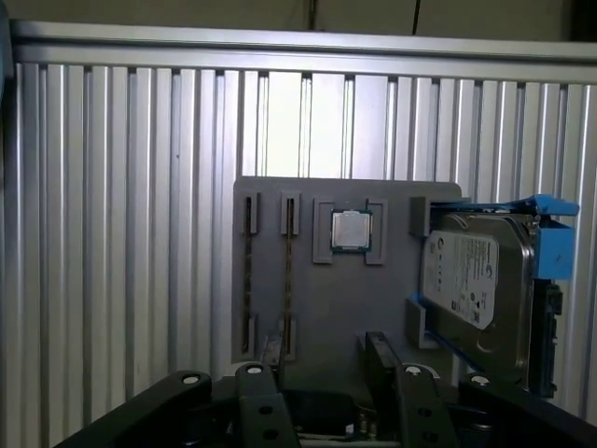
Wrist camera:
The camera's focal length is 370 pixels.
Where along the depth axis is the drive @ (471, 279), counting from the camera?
24.3 centimeters or so.

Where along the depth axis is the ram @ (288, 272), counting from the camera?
33.1 centimeters or so.

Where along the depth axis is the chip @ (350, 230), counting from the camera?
32.1 centimeters or so.

